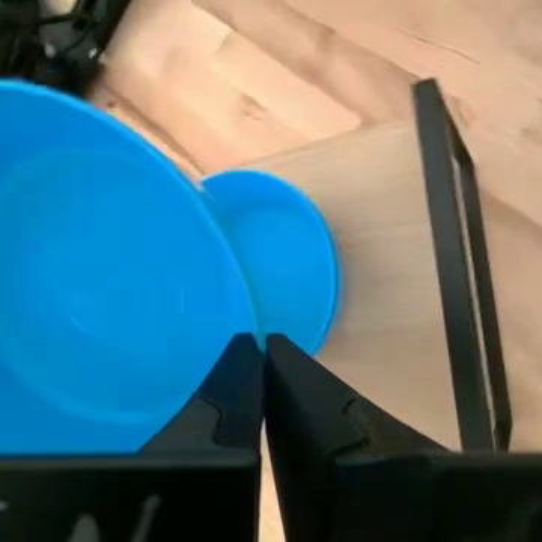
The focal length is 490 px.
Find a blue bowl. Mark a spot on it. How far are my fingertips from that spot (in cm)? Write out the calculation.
Where the fingertips would meet: at (264, 361), depth ≈ 11.0 cm
Blue bowl: at (273, 225), depth ≈ 27.5 cm
Forward = object depth − fingertip depth = 27.5 − 11.0 = 16.5 cm
Right of the fingertips ≈ 2.0 cm
Down from the fingertips ≈ -4.8 cm
Total distance = √(forward² + right² + down²) = √(16.5² + 2.0² + (-4.8)²) = 17.3 cm
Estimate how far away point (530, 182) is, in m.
0.35
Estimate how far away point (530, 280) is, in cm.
34.9
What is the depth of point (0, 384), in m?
0.15
